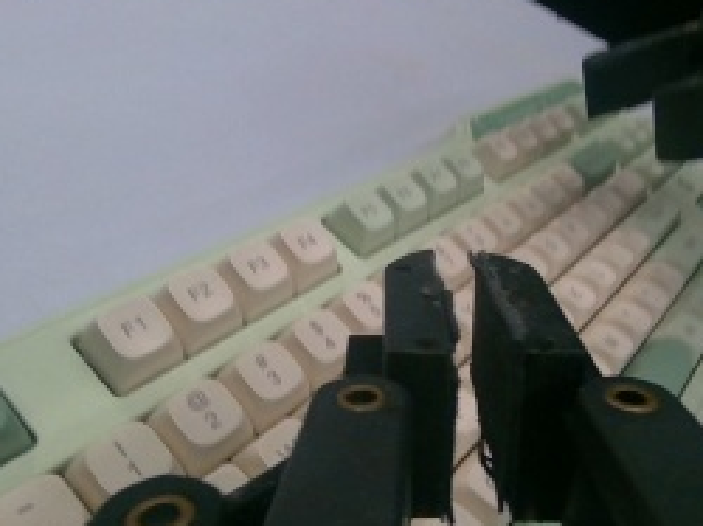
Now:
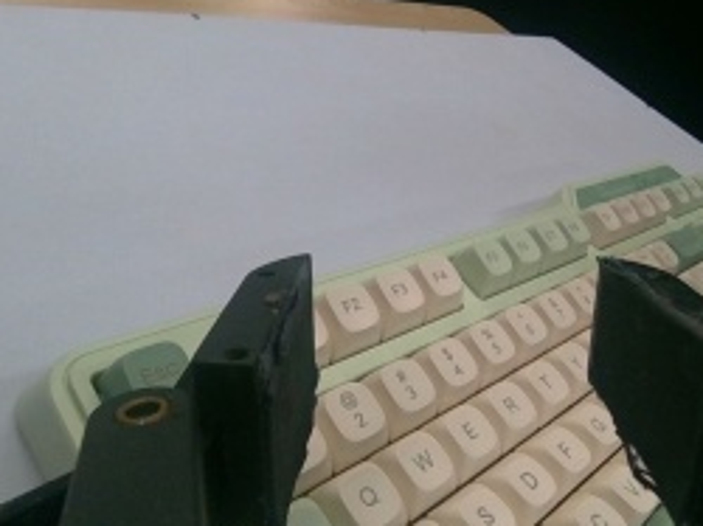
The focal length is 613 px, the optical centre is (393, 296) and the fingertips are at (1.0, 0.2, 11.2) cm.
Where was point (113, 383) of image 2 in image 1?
out of view
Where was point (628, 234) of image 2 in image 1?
[529, 160]
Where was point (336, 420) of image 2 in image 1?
[181, 426]
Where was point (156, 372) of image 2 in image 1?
out of view
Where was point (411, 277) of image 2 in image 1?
[272, 248]
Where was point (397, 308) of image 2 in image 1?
[256, 285]
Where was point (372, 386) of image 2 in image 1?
[226, 380]
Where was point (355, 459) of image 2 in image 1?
[212, 464]
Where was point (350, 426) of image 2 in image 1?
[199, 429]
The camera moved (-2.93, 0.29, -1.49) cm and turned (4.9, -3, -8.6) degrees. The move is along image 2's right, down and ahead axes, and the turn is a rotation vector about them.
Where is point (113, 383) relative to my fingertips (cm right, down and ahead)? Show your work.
In image 1: out of view, so can't triangulate
Depth by eye ≈ 13.1 cm
Right of the camera = (x − centre x) × depth ÷ focal length = (113 − 393) × 13.1 ÷ 613 = -6.0 cm
Down from the camera = (y − centre y) × depth ÷ focal length = (383 − 296) × 13.1 ÷ 613 = 1.9 cm
Offset = (right, down, depth) − fingertips = (-6.0, 1.9, 13.1) − (1.0, 0.2, 11.2) = (-7.0, 1.7, 1.9) cm
If I closed now, would that point be between the fingertips? no
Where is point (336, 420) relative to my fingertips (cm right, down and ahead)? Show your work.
In image 1: (181, 426)
Lens distortion: small
Corrected for the turn = (181, 426) rotated by (-4.9, 3, 8.6) degrees = (192, 448)
Shift in x = 192 − 336 = -144 px
Pixels from centre = 192 − 393 = -201 px
Depth = (focal length × move right − pixels from centre × move ahead) ÷ shift = (613 × (-2.93) − (-201) × (-1.49)) ÷ (-144) = (-1796.09 − 299.49) ÷ (-144) = -2095.58 ÷ (-144) = 14.6 cm
Right of the camera = (x − centre x) × depth ÷ focal length = (336 − 393) × 14.6 ÷ 613 = -1.4 cm
Down from the camera = (y − centre y) × depth ÷ focal length = (420 − 296) × 14.6 ÷ 613 = 3.0 cm
Offset = (right, down, depth) − fingertips = (-1.4, 3.0, 14.6) − (1.0, 0.2, 11.2) = (-2.4, 2.8, 3.4) cm
If I closed now, would that point be between the fingertips? no
